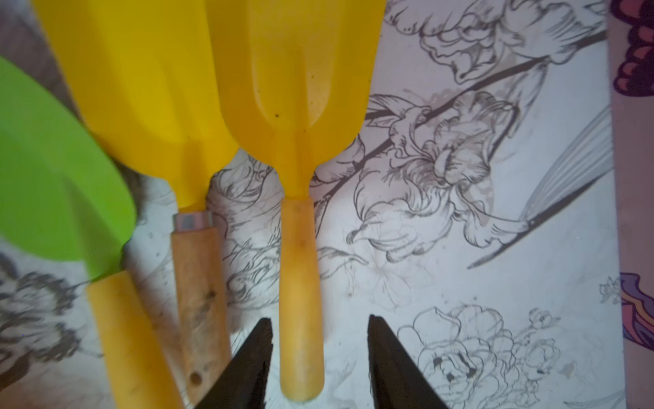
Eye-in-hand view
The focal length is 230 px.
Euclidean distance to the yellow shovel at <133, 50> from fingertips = 0.14 m.
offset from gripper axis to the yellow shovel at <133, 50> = 0.08 m left, 0.10 m up.
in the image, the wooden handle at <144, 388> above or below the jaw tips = Below.
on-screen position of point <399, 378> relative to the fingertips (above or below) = Below.
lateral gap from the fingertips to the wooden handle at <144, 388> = 0.09 m left.
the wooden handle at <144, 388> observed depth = 0.11 m.
